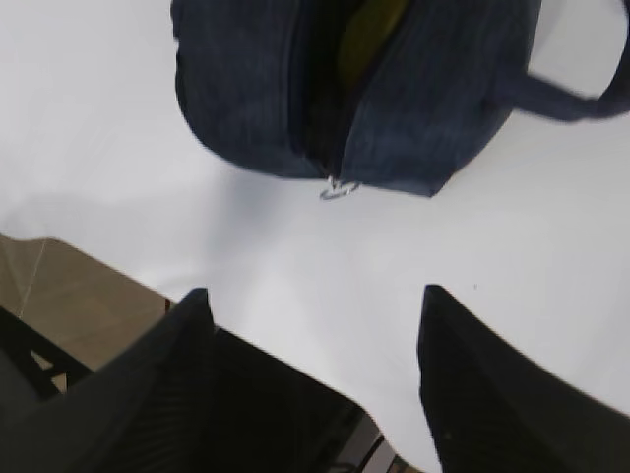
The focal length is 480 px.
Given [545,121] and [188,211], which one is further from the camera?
[188,211]

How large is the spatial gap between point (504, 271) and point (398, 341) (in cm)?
9.6

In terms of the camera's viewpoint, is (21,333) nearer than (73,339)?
Yes

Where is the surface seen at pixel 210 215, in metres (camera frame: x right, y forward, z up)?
(-0.092, 0.416, 0.003)

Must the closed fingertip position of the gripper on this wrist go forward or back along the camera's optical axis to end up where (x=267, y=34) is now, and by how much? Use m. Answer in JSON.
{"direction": "forward", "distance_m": 0.062}

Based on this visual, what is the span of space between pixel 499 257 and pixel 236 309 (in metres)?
0.22

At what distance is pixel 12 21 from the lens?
0.46 m

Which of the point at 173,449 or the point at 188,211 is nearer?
the point at 173,449

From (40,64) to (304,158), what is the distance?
362 millimetres

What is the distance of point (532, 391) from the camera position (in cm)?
7.5

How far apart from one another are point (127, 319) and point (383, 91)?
5.463 ft

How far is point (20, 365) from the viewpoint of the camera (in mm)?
492

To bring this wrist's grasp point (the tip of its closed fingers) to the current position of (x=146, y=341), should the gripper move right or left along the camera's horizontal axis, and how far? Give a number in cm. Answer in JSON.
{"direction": "left", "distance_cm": 3.1}

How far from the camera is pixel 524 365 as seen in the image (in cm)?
8.4

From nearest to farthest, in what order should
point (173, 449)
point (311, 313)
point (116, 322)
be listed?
point (173, 449), point (311, 313), point (116, 322)

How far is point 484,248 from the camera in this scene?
0.35 metres

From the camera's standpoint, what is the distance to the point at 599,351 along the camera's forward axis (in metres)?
0.34

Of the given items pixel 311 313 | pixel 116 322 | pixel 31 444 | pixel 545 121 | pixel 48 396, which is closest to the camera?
pixel 31 444

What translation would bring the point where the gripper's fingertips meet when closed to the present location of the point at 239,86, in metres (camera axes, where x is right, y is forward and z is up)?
(-0.030, 0.074, 0.079)

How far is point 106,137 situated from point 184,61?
279 mm

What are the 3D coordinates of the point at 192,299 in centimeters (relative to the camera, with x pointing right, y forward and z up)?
(-2.8, 10.9, -1.8)

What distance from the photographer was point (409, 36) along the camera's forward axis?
0.18m

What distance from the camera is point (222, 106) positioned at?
20.2cm

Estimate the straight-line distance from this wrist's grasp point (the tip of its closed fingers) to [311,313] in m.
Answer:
0.28

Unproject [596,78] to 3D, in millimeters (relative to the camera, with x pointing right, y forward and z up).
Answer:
(187, 326, 94)

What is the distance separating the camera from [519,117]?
0.34 meters

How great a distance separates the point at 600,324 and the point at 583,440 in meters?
0.32
